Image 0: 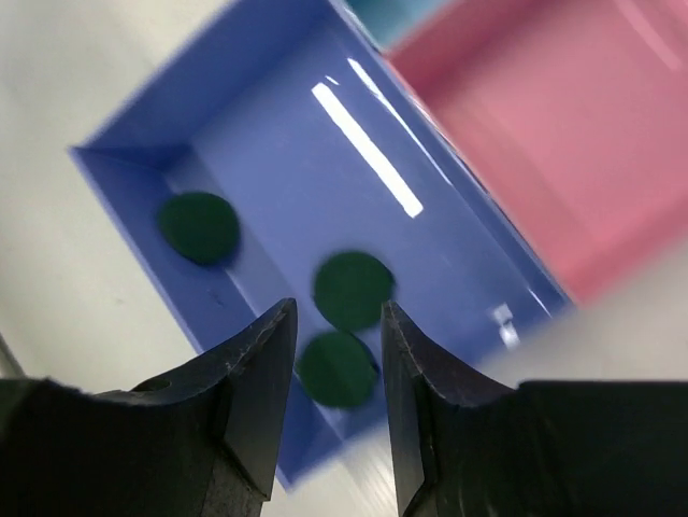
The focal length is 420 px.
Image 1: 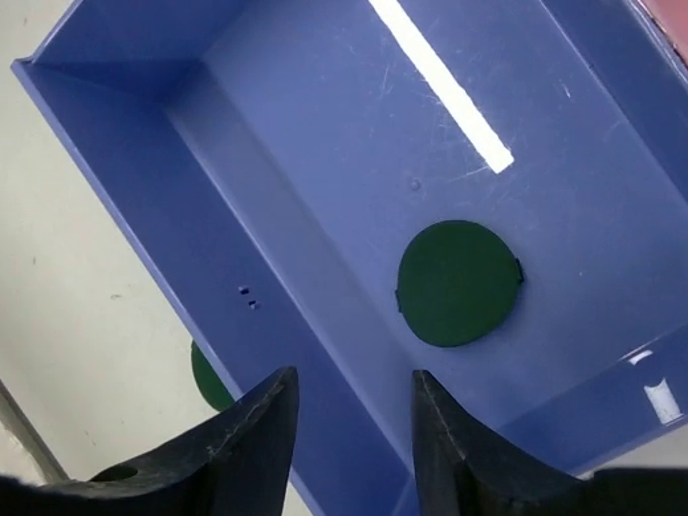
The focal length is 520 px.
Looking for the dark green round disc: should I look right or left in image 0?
left
